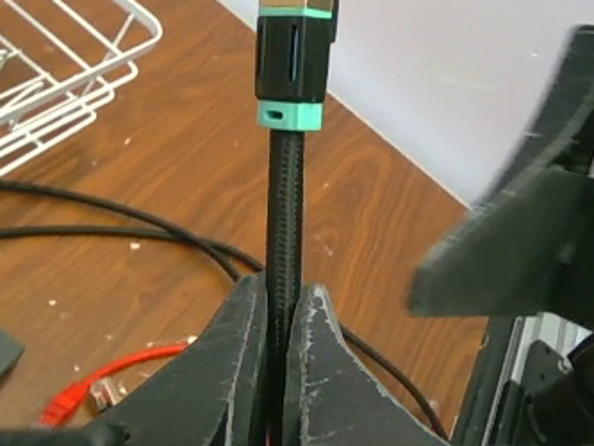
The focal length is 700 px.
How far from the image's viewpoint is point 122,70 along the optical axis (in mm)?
640

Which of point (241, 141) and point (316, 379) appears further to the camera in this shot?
point (241, 141)

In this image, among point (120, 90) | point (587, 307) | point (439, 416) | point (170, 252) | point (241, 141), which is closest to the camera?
point (439, 416)

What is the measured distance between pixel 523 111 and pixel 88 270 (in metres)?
0.528

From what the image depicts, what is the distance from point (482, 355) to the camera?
2.118ft

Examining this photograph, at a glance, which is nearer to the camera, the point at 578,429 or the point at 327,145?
the point at 578,429

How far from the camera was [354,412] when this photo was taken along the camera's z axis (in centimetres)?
8.1

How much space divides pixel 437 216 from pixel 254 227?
0.252 metres

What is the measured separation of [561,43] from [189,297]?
49.0 cm

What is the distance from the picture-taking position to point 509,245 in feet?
0.694

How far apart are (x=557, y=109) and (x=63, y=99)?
17.19 inches

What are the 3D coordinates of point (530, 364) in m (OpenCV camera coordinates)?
(0.220, 0.133, 0.654)

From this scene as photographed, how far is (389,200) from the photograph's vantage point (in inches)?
28.83

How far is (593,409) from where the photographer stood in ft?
1.834

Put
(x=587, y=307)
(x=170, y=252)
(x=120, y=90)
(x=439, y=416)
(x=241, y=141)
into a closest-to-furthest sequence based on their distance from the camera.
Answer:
(x=439, y=416)
(x=587, y=307)
(x=170, y=252)
(x=120, y=90)
(x=241, y=141)

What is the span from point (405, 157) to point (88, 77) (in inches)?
17.56

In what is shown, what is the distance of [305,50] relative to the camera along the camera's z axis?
0.116 meters

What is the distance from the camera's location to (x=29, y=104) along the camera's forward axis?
1.313 ft

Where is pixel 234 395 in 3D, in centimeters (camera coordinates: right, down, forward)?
(-0.8, 2.2, 8.9)

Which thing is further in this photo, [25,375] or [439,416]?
[25,375]

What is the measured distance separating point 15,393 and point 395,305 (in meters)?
0.333

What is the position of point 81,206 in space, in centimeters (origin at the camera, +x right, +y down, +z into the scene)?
(-15.8, -1.3, 51.6)

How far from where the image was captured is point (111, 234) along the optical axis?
0.514 metres
